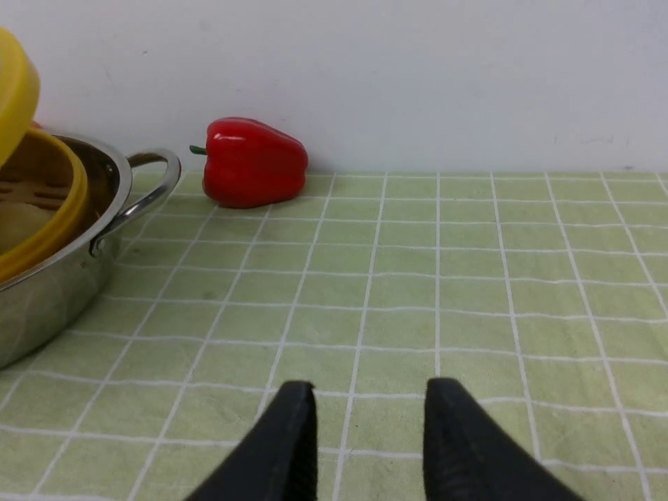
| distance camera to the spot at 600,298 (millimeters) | 397 |
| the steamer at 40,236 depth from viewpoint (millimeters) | 371 |
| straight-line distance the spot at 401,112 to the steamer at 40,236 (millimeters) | 313 |
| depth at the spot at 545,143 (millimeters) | 551 |
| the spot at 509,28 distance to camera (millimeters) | 498 |
